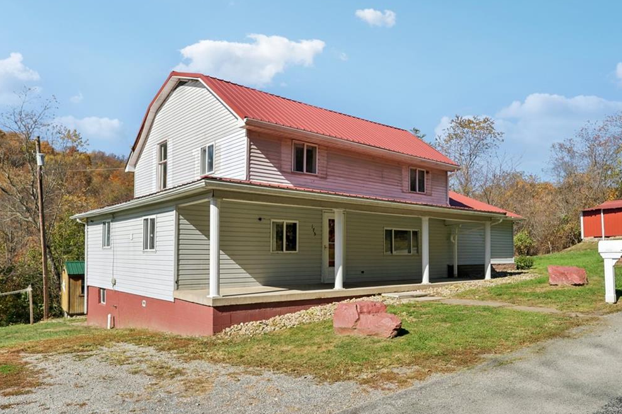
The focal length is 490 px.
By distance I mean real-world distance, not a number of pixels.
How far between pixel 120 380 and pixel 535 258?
83.8ft

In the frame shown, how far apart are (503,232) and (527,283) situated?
972 centimetres

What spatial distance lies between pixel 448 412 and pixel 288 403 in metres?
1.77

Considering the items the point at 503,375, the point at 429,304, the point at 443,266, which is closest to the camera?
the point at 503,375

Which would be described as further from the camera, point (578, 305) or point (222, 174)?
point (222, 174)

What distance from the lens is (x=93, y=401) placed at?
5.97 metres

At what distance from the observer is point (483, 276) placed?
19005 mm

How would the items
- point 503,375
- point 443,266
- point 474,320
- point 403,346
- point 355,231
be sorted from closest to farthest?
point 503,375, point 403,346, point 474,320, point 355,231, point 443,266

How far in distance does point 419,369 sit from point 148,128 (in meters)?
14.3

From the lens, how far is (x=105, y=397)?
20.0 feet

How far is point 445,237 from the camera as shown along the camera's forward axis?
1936 cm

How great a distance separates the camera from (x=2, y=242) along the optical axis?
27441 millimetres

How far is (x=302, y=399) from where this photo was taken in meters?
5.67

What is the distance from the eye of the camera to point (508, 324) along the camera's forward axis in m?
9.07

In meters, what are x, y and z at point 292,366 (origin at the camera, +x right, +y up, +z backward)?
(-0.27, -2.39, -7.28)

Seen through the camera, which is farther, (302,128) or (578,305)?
(302,128)

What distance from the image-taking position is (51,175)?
28.3 meters

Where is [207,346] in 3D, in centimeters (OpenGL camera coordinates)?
(-196, -264, -920)

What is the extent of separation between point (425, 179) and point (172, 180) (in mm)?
9252

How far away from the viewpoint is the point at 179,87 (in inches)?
638

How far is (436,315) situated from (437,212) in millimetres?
6024

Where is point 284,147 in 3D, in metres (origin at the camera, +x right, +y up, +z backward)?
(-0.76, 1.73, -14.02)

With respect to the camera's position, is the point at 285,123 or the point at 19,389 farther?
the point at 285,123
